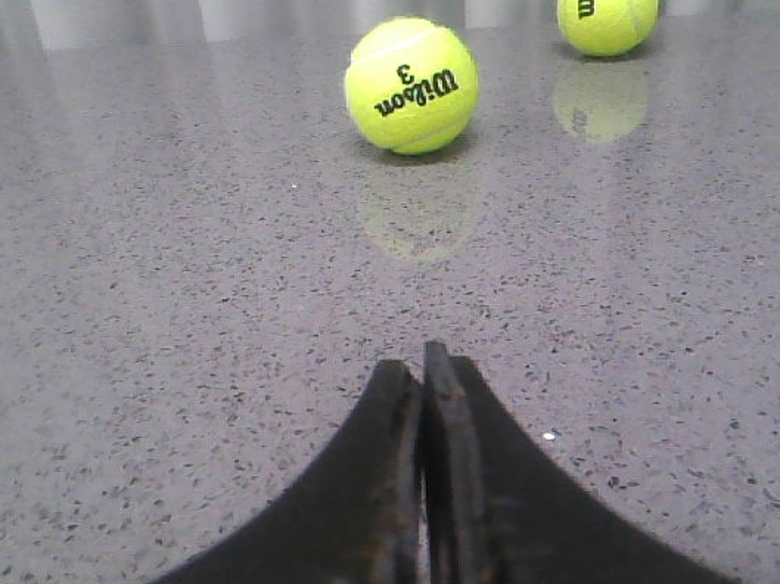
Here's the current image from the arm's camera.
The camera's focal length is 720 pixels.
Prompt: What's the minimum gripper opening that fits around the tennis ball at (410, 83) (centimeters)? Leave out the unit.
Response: 6.5

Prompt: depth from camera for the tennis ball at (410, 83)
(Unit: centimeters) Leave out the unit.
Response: 34.3

